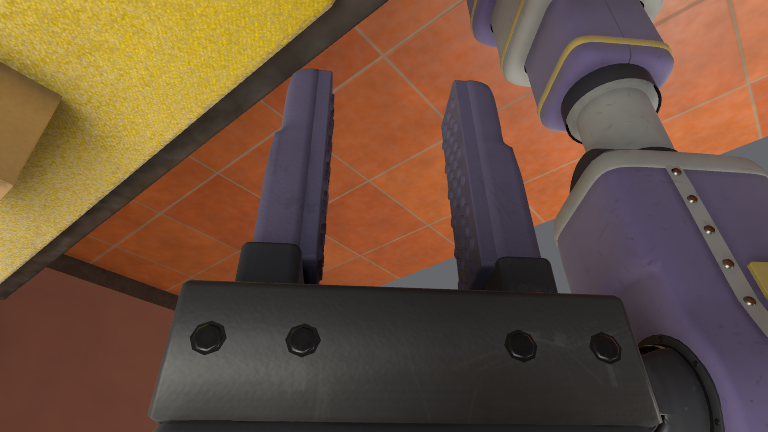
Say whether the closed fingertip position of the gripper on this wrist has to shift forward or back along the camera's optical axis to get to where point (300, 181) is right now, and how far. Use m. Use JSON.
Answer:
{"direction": "back", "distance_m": 0.031}

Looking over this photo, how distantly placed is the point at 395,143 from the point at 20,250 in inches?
50.71

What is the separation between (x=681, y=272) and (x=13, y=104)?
66.4 cm

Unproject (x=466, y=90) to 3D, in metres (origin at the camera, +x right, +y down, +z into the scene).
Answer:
(0.021, -0.032, 0.119)

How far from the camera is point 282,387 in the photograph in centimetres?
6.2

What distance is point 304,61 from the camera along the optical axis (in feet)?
1.751

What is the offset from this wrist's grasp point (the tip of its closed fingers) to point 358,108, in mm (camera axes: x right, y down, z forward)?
(-94, -357, 1579)

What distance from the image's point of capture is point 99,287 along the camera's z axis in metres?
2.580

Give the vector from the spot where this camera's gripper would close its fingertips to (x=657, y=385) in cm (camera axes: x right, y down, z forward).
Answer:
(19.4, 15.2, 21.1)

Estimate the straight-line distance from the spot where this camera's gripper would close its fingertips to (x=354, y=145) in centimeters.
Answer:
175.6

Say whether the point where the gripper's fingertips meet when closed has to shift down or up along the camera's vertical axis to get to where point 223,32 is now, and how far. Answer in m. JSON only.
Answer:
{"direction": "up", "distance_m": 0.153}

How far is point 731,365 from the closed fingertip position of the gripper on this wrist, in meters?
0.347

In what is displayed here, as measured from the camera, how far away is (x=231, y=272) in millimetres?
2693

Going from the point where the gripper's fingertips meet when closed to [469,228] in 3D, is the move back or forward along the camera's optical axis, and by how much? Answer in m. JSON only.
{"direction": "back", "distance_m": 0.028}

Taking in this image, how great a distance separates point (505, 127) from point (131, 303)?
2254mm

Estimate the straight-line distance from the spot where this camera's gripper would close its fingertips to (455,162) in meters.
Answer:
0.028

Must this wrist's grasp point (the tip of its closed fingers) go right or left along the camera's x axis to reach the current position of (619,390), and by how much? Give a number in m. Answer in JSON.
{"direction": "right", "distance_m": 0.032}

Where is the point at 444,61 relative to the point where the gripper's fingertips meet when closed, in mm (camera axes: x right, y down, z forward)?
(196, -474, 1419)

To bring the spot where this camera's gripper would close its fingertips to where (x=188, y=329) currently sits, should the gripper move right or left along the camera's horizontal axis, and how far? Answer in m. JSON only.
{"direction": "left", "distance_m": 0.029}

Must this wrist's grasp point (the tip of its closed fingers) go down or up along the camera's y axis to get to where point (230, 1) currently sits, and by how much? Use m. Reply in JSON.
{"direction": "up", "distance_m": 0.172}
